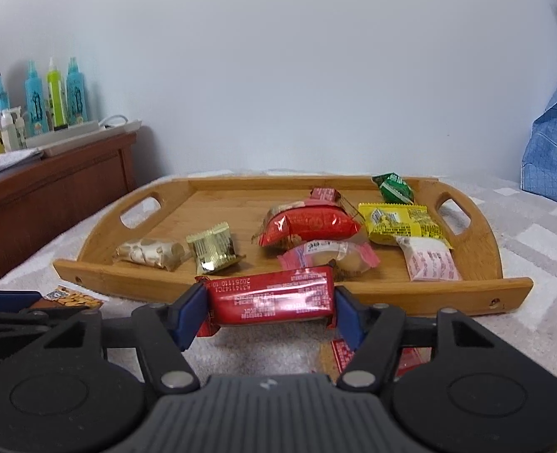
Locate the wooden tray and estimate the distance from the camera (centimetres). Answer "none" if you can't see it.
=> column 419, row 287, 17 cm
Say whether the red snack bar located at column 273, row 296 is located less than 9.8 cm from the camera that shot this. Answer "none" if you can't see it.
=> No
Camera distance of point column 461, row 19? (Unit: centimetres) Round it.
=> 45 cm
